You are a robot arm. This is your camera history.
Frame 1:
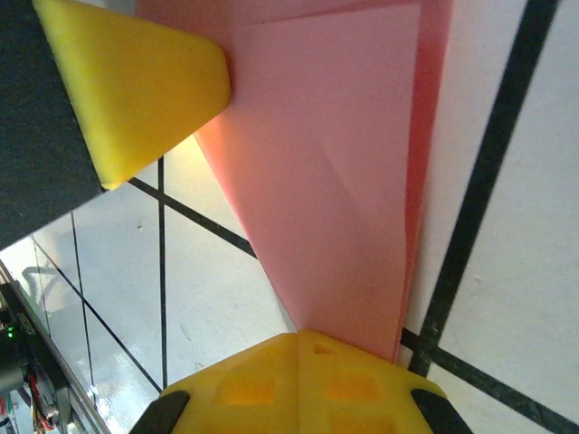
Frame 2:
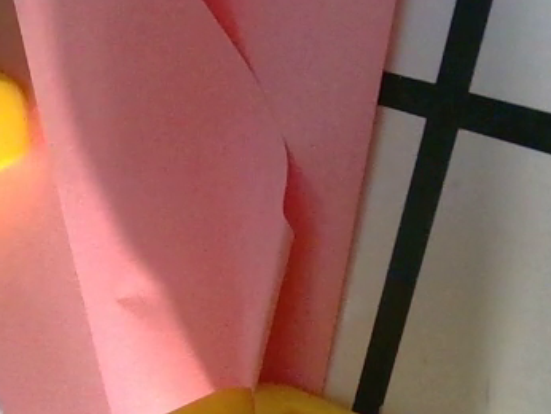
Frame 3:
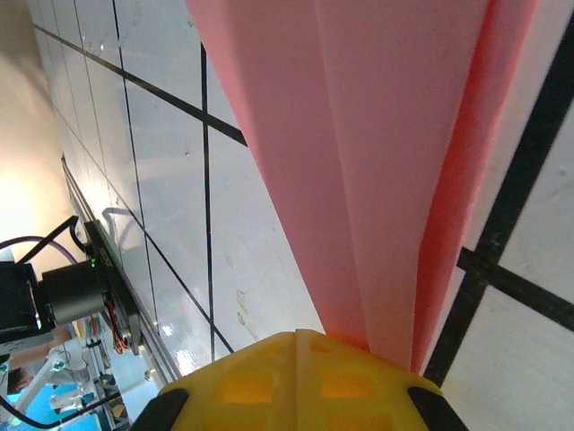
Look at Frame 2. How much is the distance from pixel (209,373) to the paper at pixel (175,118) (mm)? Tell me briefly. Straight line: 39mm.
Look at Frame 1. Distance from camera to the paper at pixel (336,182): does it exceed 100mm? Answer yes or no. No
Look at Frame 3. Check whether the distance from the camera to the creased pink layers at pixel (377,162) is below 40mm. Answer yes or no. No
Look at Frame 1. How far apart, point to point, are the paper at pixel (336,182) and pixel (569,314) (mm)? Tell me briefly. Straight line: 45mm.
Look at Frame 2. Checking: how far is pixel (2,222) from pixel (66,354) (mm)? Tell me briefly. Estimated: 33mm.
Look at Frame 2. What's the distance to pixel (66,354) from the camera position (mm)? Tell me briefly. Roughly 129mm.
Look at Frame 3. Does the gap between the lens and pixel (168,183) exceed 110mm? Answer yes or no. Yes
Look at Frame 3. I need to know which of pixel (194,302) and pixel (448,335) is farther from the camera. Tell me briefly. Pixel (194,302) is the farther one.
